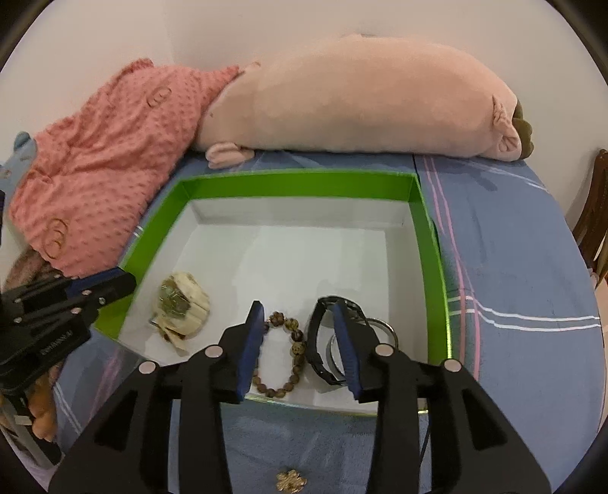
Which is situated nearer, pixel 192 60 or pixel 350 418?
pixel 350 418

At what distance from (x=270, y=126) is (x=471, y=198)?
34.1cm

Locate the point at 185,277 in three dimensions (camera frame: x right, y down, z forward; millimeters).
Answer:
(-110, 28, 205)

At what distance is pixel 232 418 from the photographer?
0.154 m

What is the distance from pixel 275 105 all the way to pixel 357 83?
0.454 feet

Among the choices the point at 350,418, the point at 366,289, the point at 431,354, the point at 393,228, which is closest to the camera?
the point at 431,354

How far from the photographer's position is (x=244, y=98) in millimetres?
352

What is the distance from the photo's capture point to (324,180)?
0.227 m

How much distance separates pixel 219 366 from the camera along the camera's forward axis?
0.071 m

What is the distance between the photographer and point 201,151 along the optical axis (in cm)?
44.3

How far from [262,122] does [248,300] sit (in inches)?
11.57

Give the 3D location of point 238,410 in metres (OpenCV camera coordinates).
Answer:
(-0.052, 0.137, 0.158)

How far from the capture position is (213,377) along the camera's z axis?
66mm

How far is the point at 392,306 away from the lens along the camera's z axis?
7.87 inches

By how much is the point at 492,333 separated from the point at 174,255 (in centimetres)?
36.7

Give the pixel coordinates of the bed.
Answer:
(513, 266)

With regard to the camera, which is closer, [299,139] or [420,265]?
[420,265]

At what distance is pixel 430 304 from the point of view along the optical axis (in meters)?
0.148
